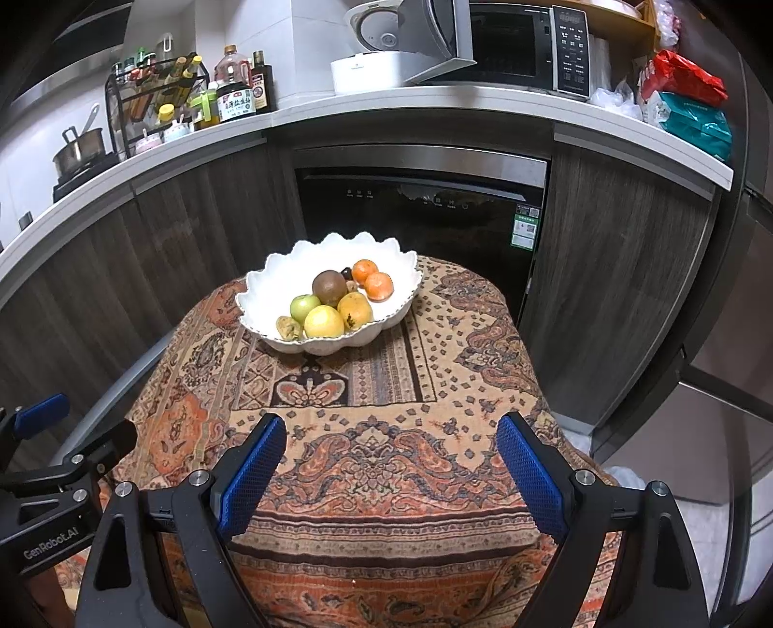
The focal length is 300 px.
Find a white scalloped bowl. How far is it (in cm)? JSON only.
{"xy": [285, 278], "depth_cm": 50.4}
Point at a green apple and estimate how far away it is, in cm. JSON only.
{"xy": [302, 304], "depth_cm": 41.8}
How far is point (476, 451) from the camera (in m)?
0.284
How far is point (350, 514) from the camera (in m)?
0.244
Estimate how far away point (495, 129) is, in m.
0.398
